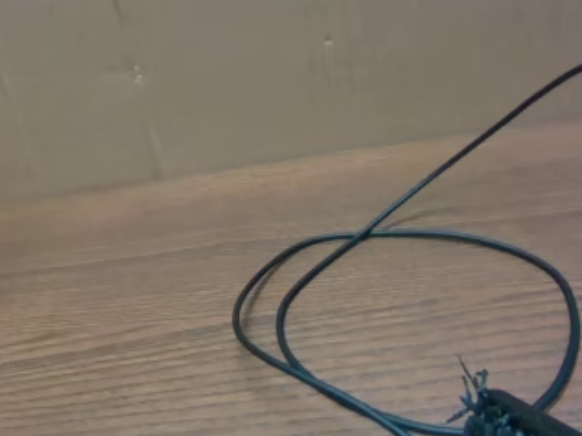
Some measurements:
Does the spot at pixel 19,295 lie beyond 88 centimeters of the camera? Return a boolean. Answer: False
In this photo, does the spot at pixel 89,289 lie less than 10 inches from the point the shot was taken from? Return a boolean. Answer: False
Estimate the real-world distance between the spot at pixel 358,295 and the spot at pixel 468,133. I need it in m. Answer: Roughly 0.266 meters in a straight line.
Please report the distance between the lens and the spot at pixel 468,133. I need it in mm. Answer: Its depth is about 612 millimeters.
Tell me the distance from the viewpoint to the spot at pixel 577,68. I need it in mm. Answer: It's 568 millimeters away.
